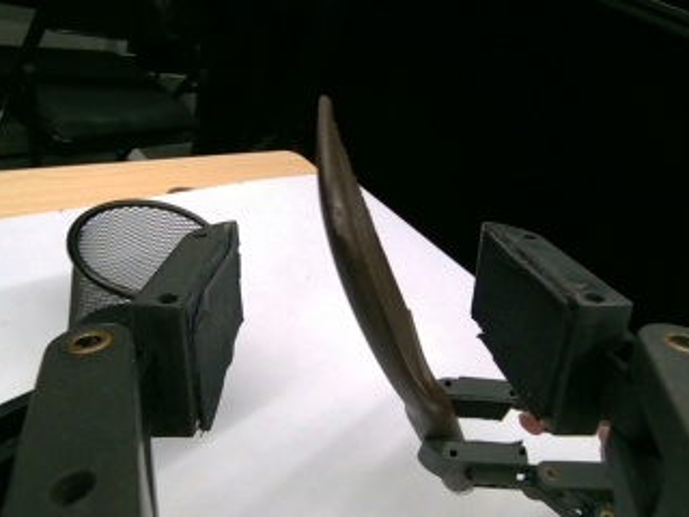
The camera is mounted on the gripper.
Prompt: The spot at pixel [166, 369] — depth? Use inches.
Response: 2.9 inches.

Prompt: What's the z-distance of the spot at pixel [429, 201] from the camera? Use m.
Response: Approximately 1.373 metres.

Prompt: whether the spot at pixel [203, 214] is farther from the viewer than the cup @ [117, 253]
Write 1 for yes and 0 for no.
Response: 1

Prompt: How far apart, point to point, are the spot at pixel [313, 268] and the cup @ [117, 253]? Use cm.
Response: About 22.3 centimetres, straight-line.

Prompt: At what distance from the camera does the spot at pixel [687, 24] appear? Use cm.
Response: It's roughly 89.2 centimetres from the lens.

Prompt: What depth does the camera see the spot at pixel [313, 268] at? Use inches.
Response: Its depth is about 19.1 inches.

